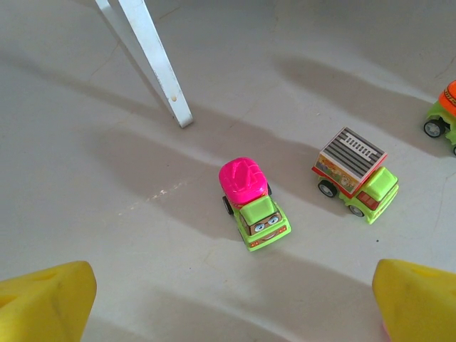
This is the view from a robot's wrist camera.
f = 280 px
Prompt: If a robot that mixes up left and right were told to grab the one on the right in this view, which of the white shelf leg at <153, 60> or the magenta-topped car at <253, 203> would it grab?
Response: the white shelf leg

Prompt: Seen from the camera, is the motion right or left when the hand shifts sideways from where the white shelf leg at <153, 60> is to where the magenta-topped car at <253, 203> is?
Response: right

